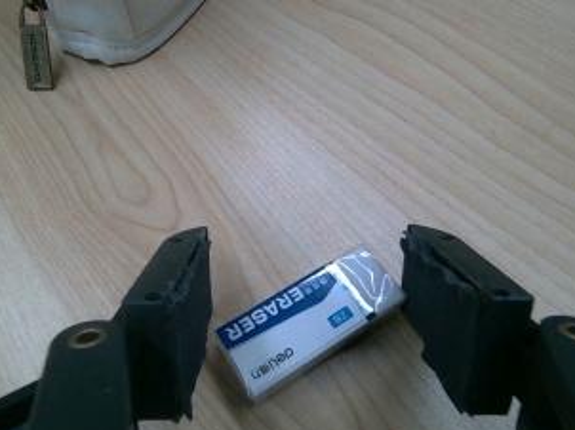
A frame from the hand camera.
Give me the longest visible dimension of the eraser. Round it. Write numbers in words.
Answer:
Four centimetres.
Is the eraser's width bigger than 0.78 centimetres?
Answer:
Yes.
